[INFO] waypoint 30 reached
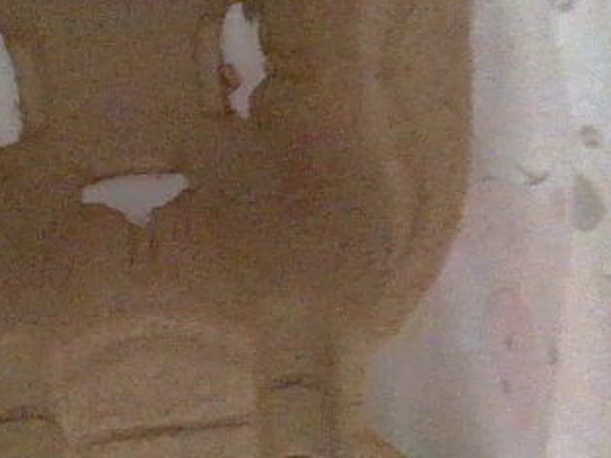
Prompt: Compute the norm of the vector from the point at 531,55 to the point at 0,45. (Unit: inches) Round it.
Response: 4 inches

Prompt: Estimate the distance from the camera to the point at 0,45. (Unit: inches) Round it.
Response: 5 inches

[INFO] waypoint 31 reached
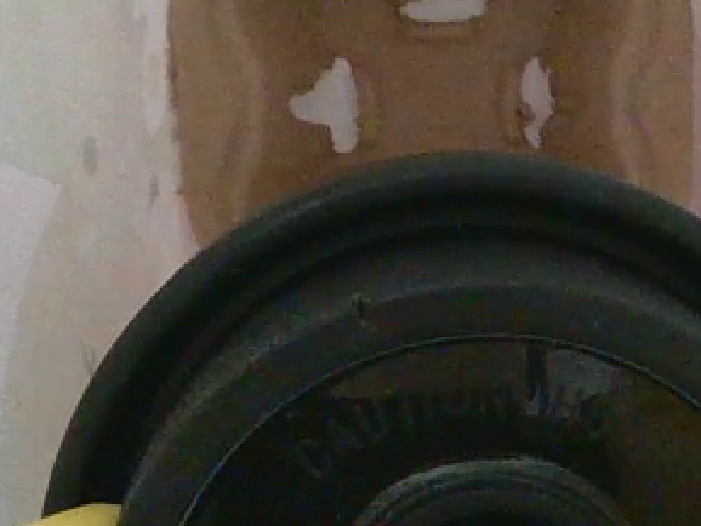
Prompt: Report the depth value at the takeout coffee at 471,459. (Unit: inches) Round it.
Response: 3 inches

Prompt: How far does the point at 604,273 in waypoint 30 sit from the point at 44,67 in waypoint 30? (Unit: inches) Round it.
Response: 5 inches

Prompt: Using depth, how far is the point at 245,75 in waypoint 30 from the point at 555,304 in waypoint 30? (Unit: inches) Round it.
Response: 4 inches

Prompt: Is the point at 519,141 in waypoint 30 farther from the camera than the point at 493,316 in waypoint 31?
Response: Yes

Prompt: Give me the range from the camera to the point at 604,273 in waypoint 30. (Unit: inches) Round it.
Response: 7 inches

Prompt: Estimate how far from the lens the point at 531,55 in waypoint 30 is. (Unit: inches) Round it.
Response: 7 inches

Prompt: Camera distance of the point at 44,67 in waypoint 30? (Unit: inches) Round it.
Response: 5 inches

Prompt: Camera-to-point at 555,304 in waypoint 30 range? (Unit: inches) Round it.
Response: 7 inches

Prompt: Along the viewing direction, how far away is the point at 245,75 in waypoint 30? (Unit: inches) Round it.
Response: 6 inches

